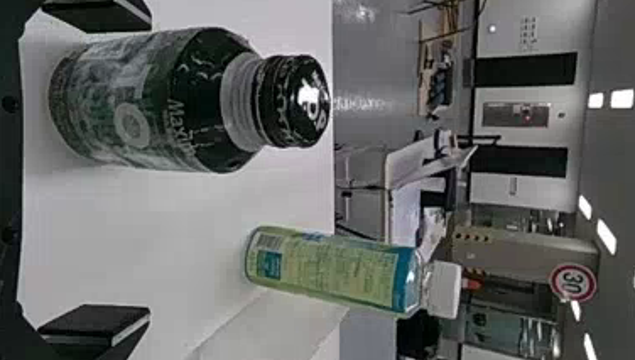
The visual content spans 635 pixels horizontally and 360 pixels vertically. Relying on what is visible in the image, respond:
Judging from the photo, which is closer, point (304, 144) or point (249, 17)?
point (304, 144)

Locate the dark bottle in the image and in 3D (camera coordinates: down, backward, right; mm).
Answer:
(149, 102), at (-31, -148, -67)

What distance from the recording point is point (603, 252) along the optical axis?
6.104 meters

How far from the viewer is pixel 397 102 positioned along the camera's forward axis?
147.28 inches

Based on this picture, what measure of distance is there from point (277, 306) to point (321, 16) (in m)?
0.324

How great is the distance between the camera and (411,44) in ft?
13.251

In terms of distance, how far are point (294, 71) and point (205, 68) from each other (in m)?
0.035

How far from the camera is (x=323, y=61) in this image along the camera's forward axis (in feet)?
1.441

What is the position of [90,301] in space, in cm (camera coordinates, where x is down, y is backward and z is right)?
(6.8, -20.8, -12.6)

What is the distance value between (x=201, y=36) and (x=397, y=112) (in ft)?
12.405

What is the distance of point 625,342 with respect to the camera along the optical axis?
16.340 ft

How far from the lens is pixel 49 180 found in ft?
0.604

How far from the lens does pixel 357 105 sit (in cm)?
285.0

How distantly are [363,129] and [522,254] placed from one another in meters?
5.780

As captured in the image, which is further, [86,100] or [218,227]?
[218,227]

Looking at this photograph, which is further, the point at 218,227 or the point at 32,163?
the point at 218,227

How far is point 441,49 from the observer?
4784 mm

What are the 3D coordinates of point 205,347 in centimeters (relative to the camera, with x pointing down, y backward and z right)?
(13.0, -28.9, -8.7)
